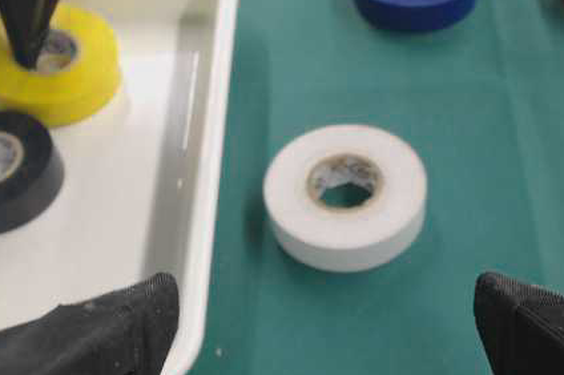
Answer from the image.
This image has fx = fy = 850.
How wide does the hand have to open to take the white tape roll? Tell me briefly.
About 7.3 cm, judging by the image.
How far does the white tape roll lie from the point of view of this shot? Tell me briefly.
It's 37.7 cm away.
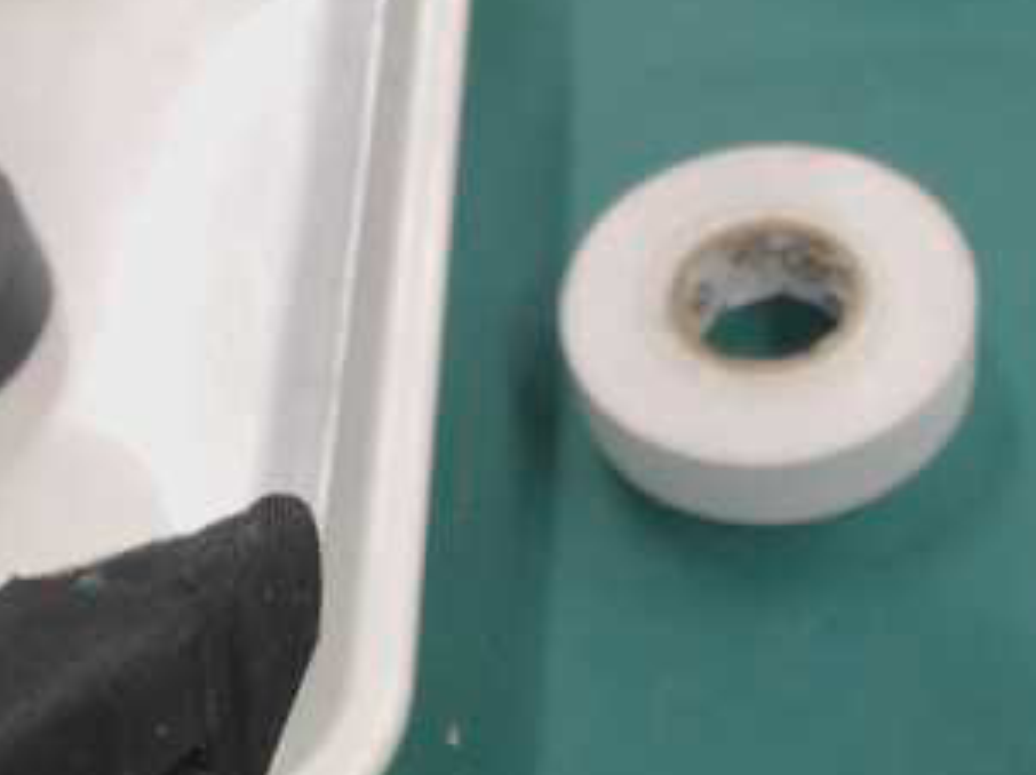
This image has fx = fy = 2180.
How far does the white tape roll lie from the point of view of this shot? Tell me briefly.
It's 37.9 cm away.
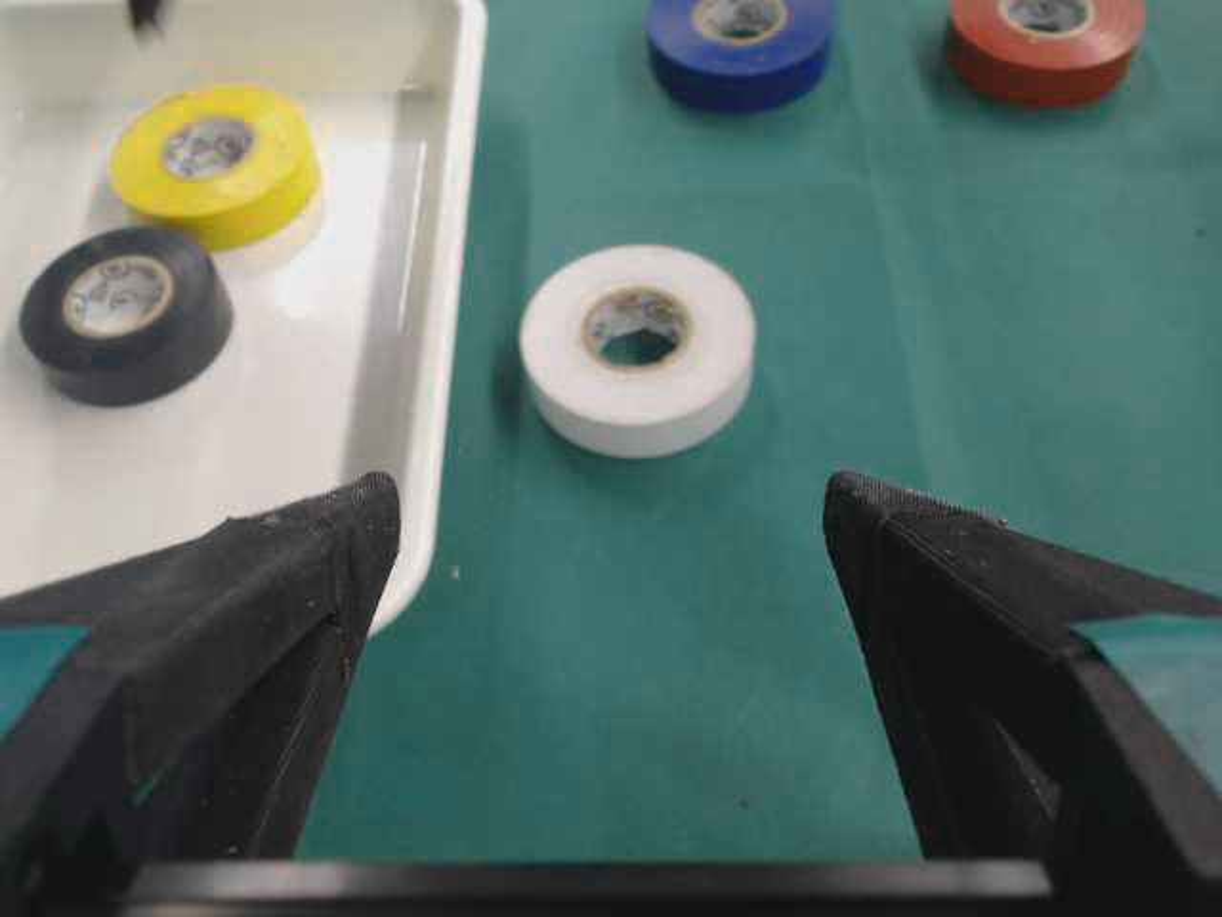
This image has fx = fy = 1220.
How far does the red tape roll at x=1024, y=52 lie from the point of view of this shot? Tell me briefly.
It's 46.1 cm away.
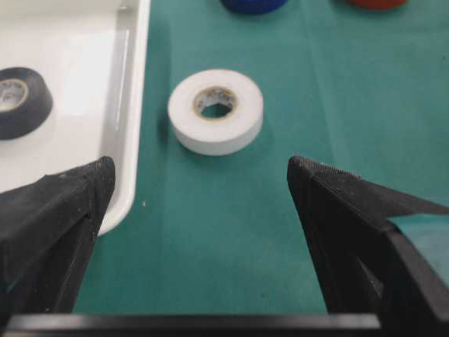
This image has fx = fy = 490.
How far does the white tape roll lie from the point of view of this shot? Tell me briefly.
It's 37.7 cm away.
